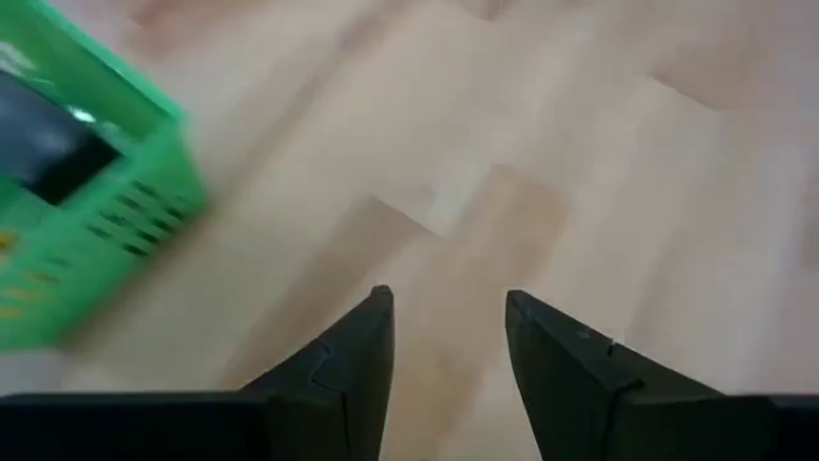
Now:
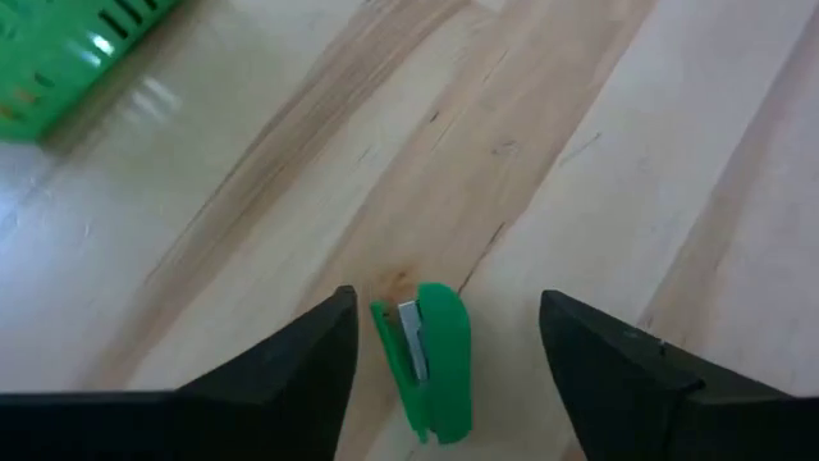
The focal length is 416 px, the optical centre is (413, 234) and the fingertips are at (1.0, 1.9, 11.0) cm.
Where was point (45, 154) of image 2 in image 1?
[64, 355]
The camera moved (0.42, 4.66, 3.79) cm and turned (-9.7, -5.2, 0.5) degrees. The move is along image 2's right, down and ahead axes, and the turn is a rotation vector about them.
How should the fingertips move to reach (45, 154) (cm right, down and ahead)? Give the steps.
Same point in image 1: (64, 355)
Lens distortion: small
Corrected for the turn = (64, 355) rotated by (9.7, 5.2, -0.5) degrees = (134, 279)
Parallax in y = 279 - 154 = 125 px
Pixels from centre = 279 - 234 = 45 px
Depth = (focal length * move down - pixels from centre * move ahead) / parallax = (416 * 4.66 - 45 * 3.79) / 125 = (1938.56 - 170.55) / 125 = 1768.01 / 125 = 14.1 cm
Right of the camera ≈ -12.6 cm
Down from the camera ≈ -2.8 cm
From the fingertips = (right, down, depth) - fingertips = (-12.6, -2.8, 14.1) - (1.0, 1.9, 11.0) = (-13.6, -4.7, 3.1) cm
Would closing now pinch that exact spot? no
